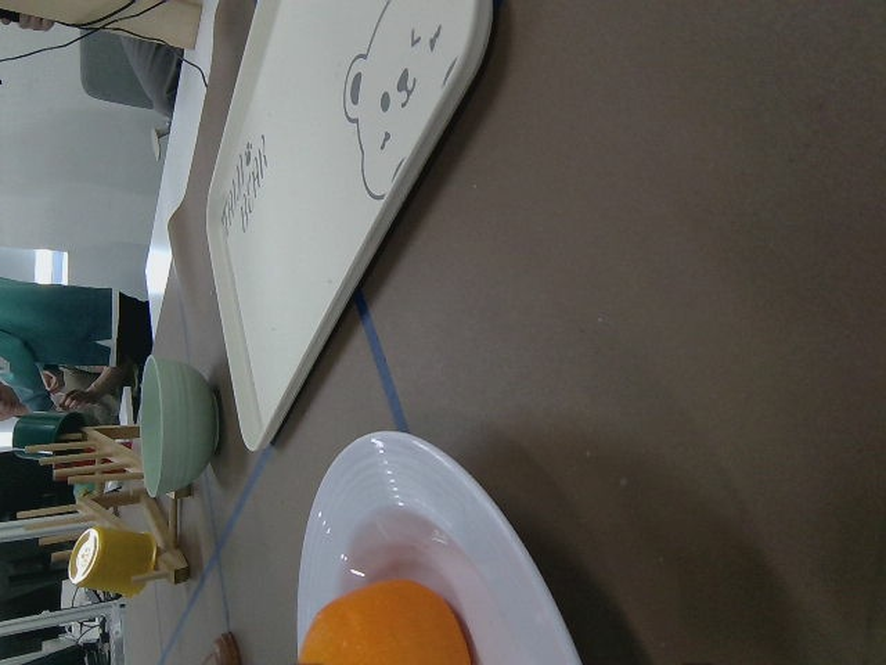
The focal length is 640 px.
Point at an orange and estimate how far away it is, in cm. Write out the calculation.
Position in the image: (398, 622)
Opposite edges: (313, 622), (457, 622)
Apparent span = 457 − 313 = 144 px
True span ≈ 5.7 cm
Distance from the camera = focal length × true span / apparent span = 640 × 5.7 / 144 = 25.3 cm
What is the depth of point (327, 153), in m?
0.38
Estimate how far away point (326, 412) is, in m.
0.39
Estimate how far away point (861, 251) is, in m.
0.14
